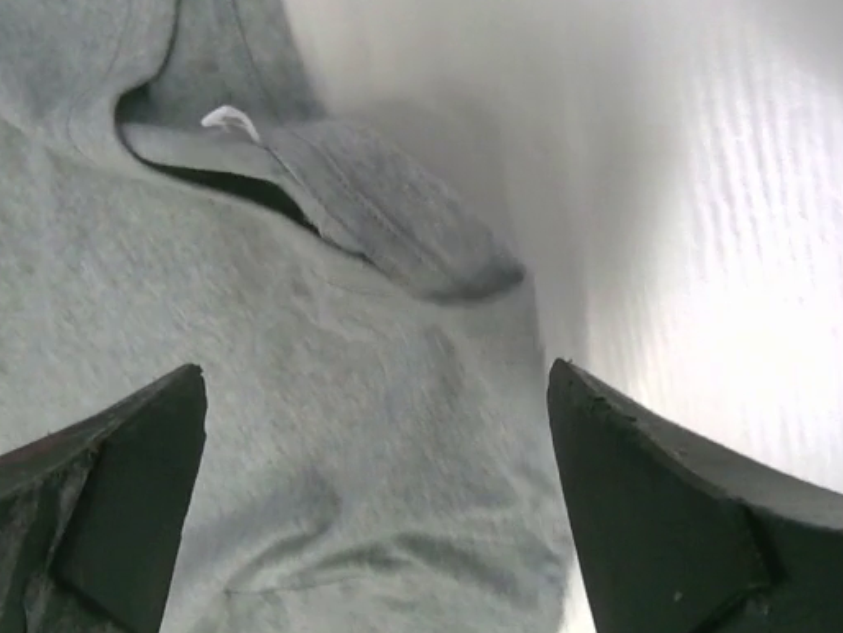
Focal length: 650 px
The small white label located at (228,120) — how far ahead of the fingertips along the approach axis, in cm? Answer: 9.6
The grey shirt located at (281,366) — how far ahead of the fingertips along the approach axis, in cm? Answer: 5.1
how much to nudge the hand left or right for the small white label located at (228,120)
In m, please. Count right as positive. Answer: -0.050
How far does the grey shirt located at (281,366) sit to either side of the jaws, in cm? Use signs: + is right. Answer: -3.8
